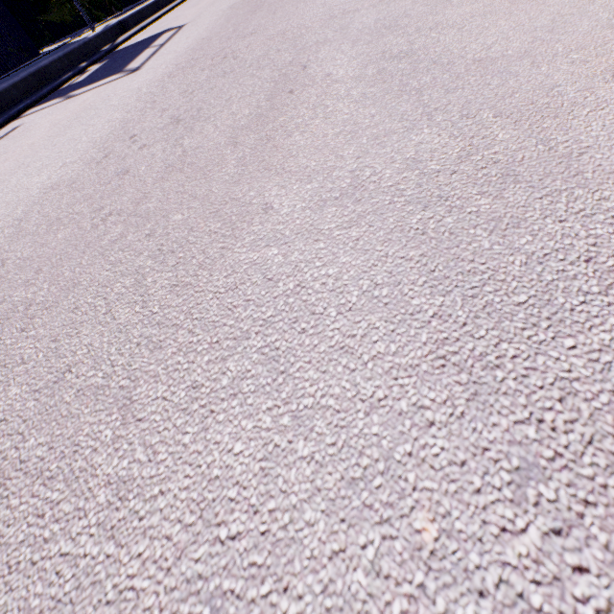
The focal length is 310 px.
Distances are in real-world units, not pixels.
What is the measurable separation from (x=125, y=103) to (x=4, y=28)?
12559mm

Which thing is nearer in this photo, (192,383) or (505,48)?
(192,383)

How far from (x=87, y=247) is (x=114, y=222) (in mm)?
152

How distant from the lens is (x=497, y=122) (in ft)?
3.12

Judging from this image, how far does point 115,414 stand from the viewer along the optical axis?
69 cm

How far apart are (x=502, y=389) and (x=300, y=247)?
574mm

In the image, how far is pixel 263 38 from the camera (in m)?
2.64

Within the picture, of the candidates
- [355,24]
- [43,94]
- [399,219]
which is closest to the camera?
[399,219]

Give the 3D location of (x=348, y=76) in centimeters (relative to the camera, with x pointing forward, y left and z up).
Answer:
(154, -21, 116)

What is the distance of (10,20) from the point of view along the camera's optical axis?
1029 cm

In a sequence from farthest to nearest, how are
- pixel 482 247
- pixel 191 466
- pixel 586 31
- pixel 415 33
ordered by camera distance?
pixel 415 33 > pixel 586 31 > pixel 482 247 > pixel 191 466

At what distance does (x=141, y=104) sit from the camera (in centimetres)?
247

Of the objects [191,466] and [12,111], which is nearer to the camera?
[191,466]

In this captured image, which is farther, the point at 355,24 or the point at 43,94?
the point at 43,94

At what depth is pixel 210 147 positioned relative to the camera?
1.50 m

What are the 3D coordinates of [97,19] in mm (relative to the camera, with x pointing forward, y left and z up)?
(14430, 9853, 13505)

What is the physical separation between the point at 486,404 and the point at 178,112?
2375 mm

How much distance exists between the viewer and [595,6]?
1234 millimetres

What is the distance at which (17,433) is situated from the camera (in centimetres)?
74

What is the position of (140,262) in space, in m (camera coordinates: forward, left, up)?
(1.05, 0.57, 0.15)

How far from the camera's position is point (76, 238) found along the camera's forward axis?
1.31 m

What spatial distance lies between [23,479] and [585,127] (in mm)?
1612

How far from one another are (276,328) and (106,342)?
51 centimetres
